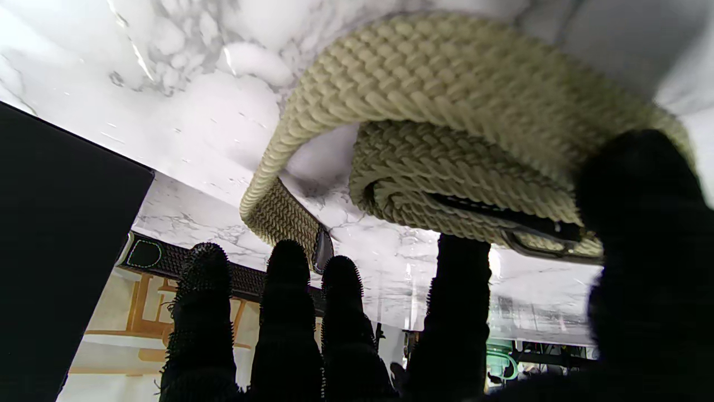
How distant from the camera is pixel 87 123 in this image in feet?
0.46

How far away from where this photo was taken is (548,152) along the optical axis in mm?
69

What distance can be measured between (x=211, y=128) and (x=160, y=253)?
27.1 centimetres

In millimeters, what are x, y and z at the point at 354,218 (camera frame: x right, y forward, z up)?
(3, 201, -9)

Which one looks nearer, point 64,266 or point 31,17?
point 31,17

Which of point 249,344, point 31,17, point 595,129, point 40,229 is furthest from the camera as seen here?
point 249,344

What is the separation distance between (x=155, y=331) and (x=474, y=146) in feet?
2.39

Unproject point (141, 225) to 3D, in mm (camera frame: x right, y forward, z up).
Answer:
(-199, 291, -20)

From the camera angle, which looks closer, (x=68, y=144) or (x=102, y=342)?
(x=68, y=144)

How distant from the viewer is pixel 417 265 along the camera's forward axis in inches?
11.25

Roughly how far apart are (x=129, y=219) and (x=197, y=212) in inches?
2.87

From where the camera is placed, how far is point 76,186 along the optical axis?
0.15 m

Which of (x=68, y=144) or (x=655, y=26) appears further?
(x=68, y=144)

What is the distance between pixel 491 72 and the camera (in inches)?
2.63

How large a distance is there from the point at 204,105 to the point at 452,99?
0.313ft

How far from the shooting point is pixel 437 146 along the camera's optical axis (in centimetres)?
8.2

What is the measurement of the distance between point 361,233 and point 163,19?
0.556ft

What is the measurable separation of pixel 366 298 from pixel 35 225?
449 mm

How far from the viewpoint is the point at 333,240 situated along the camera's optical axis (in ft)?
0.83

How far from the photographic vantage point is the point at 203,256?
10.4 cm

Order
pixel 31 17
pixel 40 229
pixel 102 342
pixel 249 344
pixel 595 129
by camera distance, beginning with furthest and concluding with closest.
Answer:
pixel 249 344 > pixel 102 342 > pixel 40 229 > pixel 31 17 > pixel 595 129

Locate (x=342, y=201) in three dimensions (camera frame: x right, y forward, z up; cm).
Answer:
(-0.4, 17.9, 0.2)

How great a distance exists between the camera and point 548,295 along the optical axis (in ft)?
1.06
